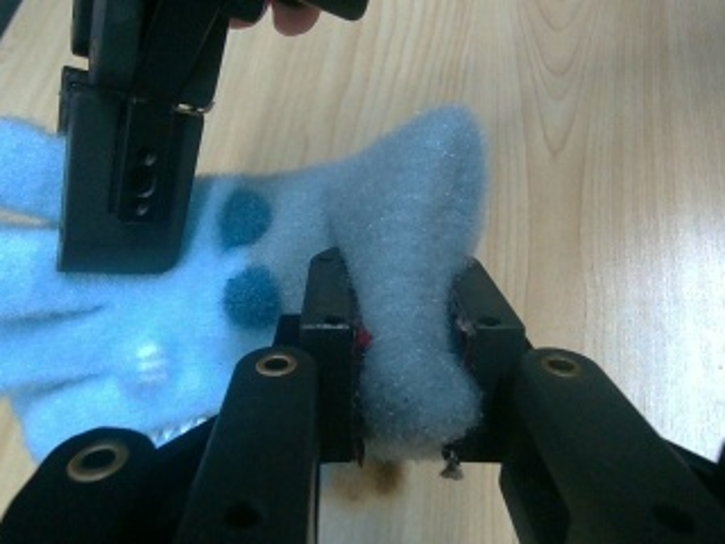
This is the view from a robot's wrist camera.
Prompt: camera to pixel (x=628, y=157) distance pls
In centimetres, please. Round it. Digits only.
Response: 21

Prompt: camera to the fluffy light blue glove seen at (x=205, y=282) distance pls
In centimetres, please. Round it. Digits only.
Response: 11

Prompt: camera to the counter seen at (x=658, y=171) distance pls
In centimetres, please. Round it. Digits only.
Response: 20

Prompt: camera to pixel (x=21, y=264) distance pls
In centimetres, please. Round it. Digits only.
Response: 10

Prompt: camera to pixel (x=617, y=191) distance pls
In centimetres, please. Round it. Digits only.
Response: 20

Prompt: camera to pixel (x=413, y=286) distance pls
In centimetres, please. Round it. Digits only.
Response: 9

